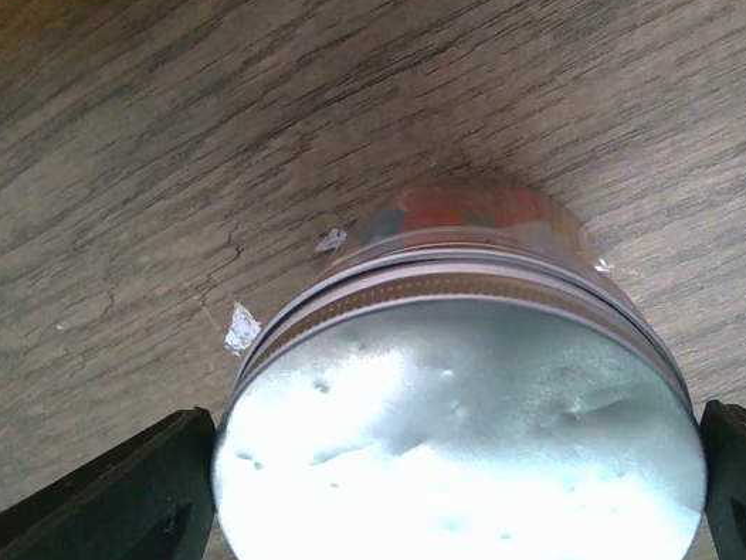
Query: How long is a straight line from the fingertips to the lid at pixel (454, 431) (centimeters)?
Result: I'd put it at 1.0 centimeters.
